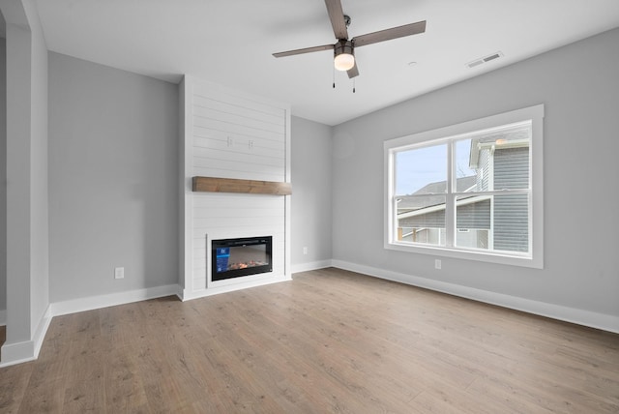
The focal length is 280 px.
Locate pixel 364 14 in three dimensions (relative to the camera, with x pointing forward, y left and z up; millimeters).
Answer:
(2473, -475, 1670)

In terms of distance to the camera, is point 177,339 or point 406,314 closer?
point 177,339

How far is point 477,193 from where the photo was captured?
3.69 m

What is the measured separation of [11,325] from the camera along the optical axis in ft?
7.03

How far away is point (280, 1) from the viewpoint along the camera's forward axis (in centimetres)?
233

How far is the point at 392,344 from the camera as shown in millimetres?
2445

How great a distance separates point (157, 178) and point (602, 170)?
4909 mm

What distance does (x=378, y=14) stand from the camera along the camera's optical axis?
2.47 metres

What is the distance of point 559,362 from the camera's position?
216cm

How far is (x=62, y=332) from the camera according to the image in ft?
8.82

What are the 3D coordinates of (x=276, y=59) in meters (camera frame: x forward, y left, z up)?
(3.24, 0.38, 1.68)

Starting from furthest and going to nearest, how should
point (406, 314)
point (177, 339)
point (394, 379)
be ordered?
point (406, 314), point (177, 339), point (394, 379)

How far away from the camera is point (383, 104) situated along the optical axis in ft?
15.1

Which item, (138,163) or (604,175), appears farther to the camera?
(138,163)

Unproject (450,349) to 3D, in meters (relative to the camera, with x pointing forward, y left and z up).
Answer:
(2.36, -1.17, -1.19)

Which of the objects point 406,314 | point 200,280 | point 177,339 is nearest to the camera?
point 177,339

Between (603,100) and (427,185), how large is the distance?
6.58 feet

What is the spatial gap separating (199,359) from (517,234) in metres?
3.59

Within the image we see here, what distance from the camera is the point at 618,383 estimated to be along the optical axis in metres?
1.89

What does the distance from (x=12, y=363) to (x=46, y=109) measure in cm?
244

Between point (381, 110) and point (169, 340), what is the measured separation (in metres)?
4.38

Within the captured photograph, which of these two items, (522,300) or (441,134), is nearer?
(522,300)

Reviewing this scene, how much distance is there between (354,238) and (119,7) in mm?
4389
